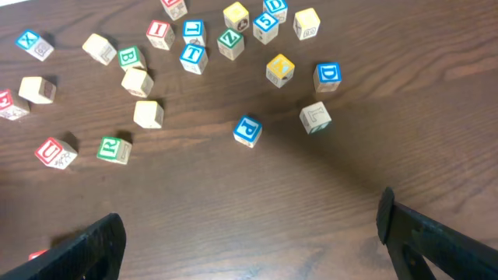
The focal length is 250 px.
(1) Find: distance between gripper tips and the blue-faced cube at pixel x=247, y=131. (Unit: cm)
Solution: 24.6 cm
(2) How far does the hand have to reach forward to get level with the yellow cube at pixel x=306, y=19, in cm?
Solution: 35.6 cm
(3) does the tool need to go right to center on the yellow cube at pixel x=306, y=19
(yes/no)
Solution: yes
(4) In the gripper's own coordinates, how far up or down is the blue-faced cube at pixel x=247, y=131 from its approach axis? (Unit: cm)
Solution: down: 5.9 cm
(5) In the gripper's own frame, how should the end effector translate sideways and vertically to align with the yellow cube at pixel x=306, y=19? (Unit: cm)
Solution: right: 9.0 cm, then up: 7.7 cm
